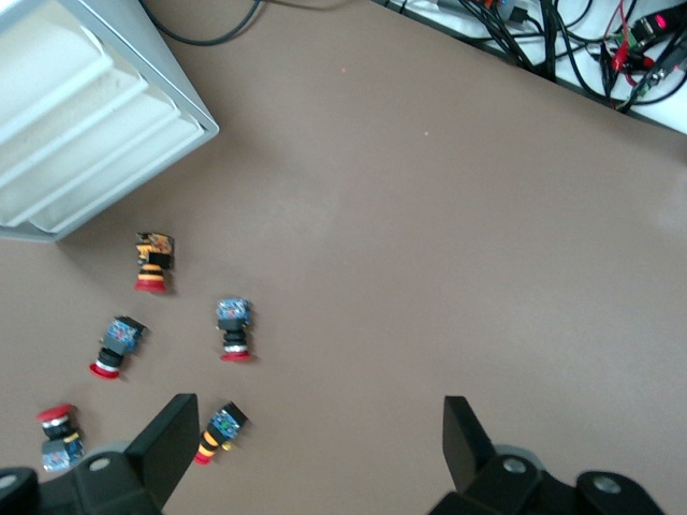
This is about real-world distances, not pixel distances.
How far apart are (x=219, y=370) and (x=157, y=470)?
453 millimetres

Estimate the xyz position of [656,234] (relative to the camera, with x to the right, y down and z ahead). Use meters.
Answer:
(0.382, -0.034, 0.509)

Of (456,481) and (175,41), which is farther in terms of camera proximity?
(175,41)

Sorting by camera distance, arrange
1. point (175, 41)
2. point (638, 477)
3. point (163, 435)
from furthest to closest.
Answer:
point (175, 41) > point (638, 477) > point (163, 435)

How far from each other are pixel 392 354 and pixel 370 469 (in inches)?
5.87

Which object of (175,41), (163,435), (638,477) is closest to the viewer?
(163,435)

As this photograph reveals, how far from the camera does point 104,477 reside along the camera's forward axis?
0.100 meters

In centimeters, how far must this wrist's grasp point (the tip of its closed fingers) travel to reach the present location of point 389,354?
37.7

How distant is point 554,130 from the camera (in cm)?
52.3

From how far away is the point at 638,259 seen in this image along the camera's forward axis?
51.0cm

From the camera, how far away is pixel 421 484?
1.714 ft

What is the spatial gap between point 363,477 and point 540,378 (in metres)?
0.257

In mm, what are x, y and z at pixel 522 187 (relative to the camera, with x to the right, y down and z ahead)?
(222, -95, 524)

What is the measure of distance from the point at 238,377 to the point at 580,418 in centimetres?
43.4

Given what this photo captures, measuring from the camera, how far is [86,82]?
34.9 centimetres

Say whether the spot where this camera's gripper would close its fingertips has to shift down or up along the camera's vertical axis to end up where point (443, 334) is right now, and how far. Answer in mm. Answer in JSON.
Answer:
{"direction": "down", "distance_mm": 29}

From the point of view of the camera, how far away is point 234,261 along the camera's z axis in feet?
1.814

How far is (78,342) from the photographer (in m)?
0.568

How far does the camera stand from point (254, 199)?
55.3cm

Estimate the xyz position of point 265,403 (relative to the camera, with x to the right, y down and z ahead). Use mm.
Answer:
(-106, 186, 543)

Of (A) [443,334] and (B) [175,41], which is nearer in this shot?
(A) [443,334]

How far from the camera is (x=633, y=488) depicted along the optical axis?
94 millimetres

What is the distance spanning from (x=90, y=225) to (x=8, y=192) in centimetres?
12.8

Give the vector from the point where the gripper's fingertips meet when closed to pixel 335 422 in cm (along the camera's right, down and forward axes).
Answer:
(-0.4, 14.4, 37.0)

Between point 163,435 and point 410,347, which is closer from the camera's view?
point 163,435

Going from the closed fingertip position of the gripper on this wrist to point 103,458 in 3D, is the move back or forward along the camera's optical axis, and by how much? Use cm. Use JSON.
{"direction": "back", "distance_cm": 5.7}

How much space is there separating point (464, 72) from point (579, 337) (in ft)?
1.202
